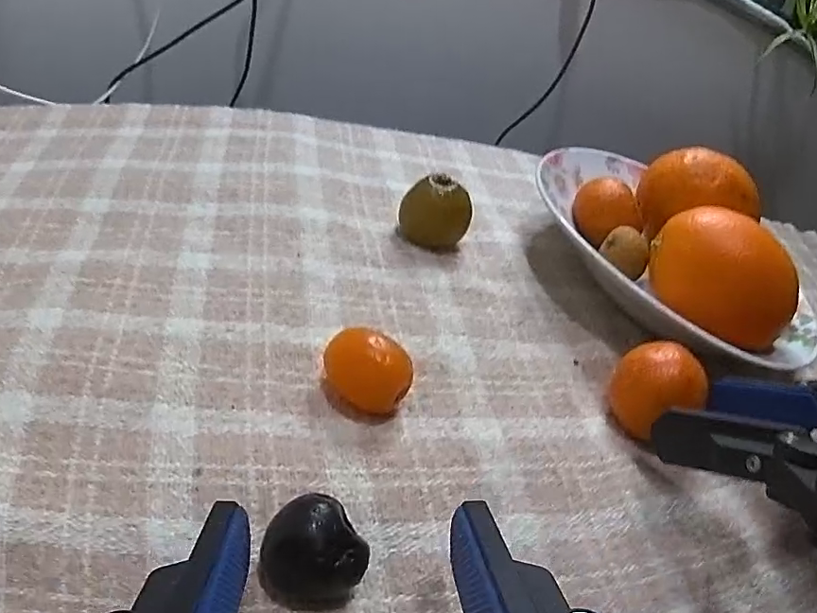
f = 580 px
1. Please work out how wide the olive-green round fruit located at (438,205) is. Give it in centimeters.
I'd say 3.1 centimeters.
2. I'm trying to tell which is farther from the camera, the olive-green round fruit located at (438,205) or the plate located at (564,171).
The plate is farther.
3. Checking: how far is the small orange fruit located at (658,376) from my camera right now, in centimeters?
I'd estimate 18.0 centimeters.
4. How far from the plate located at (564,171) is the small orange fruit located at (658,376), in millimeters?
154 millimeters
